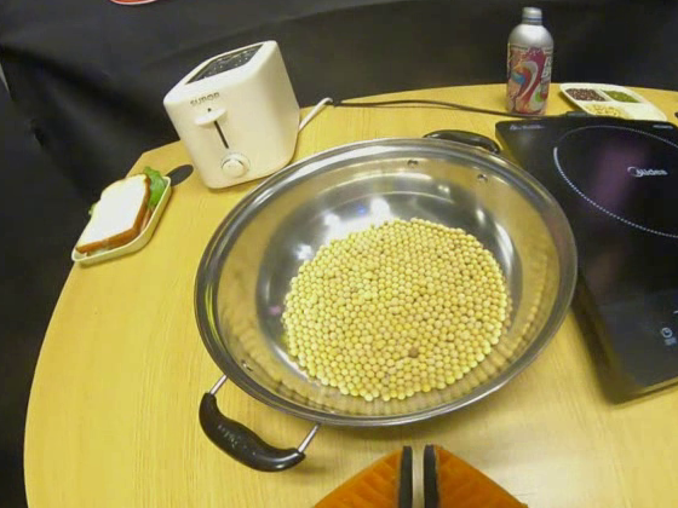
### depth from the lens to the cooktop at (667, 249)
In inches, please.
About 8.6 in

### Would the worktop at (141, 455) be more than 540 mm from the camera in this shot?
No

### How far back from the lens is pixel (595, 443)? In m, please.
About 0.176 m

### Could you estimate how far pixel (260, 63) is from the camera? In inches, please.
About 16.1 in

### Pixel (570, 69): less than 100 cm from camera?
Yes

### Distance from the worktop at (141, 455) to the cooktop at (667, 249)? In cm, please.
About 47.0 cm

